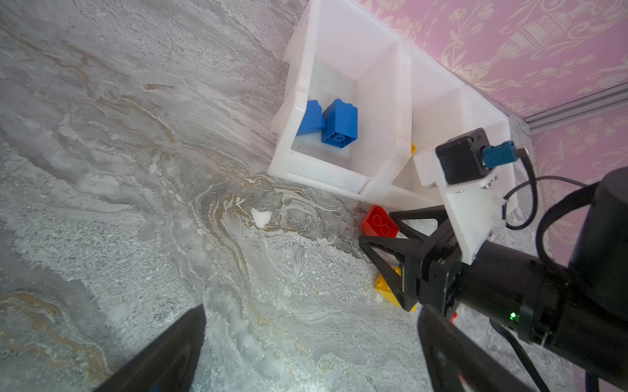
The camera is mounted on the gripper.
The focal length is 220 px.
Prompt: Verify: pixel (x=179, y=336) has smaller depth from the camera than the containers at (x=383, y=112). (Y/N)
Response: Y

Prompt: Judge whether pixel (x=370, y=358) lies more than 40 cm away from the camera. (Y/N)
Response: N

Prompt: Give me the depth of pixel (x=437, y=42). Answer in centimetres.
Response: The depth is 43.2 cm.

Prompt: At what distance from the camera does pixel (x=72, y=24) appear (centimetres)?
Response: Close to 18.0 cm.

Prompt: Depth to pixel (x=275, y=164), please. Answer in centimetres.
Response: The depth is 20.0 cm.

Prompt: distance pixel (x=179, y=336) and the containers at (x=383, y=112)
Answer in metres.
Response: Best guess: 0.251 m.

